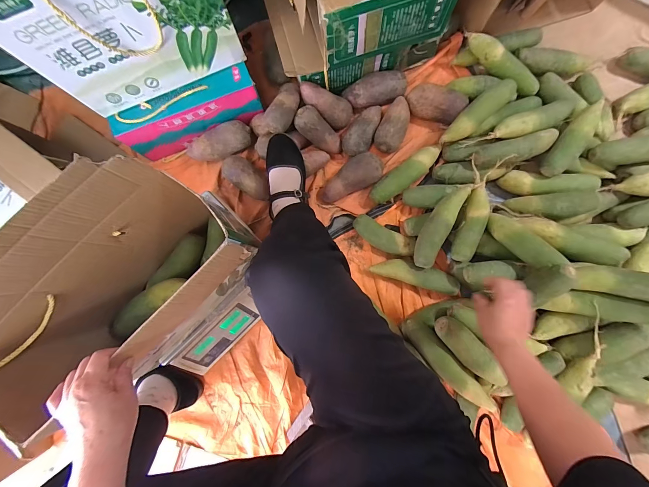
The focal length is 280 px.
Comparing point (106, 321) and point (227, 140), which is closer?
point (106, 321)

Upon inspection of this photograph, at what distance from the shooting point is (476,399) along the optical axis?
0.597m

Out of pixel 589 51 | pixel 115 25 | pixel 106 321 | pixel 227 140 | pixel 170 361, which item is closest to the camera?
pixel 115 25

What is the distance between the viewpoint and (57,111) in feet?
2.638

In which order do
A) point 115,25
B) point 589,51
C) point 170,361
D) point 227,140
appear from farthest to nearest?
point 589,51 → point 227,140 → point 170,361 → point 115,25

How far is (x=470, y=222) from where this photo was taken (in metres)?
0.630

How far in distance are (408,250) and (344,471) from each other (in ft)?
1.578

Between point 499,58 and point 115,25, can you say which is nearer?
point 115,25

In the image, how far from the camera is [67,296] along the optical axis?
16.79 inches

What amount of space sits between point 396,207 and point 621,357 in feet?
1.783

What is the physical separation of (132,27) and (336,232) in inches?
22.11

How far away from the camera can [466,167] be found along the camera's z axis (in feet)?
2.257

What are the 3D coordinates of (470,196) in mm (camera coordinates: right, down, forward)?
(340, -110, 643)

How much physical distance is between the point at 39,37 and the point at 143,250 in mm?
375

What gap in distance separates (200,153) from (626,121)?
1.106 m

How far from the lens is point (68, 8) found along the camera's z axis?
16.40 inches

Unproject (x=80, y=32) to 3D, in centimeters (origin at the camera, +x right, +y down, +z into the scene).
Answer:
(-40.1, -34.8, 45.4)

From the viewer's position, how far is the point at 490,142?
66.2 cm

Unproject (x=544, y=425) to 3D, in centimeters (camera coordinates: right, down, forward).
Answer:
(25.2, 20.7, 31.5)

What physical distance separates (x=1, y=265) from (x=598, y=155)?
1.078m

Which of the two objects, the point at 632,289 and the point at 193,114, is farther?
the point at 193,114

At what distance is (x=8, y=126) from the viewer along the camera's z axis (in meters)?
0.621

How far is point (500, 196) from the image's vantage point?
2.362 ft
